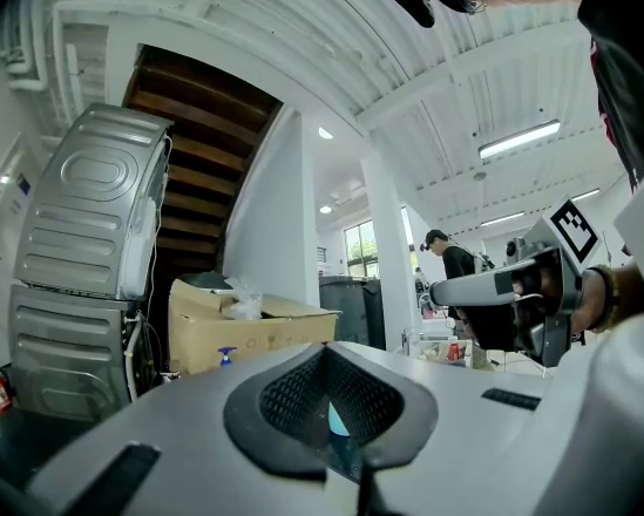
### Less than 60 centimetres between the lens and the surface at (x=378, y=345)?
no

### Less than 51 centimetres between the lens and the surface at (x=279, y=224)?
no

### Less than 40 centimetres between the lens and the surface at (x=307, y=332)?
no

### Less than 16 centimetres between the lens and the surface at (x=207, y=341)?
no

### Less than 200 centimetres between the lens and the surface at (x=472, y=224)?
no

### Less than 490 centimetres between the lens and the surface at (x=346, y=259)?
no

